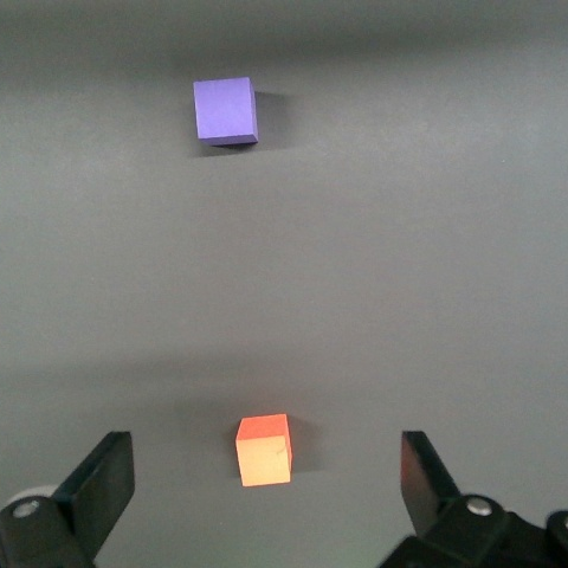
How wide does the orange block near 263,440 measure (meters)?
About 0.066 m across.
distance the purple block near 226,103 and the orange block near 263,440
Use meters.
Straight line: 0.392 m.
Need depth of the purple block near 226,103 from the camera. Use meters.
0.495 m, roughly.
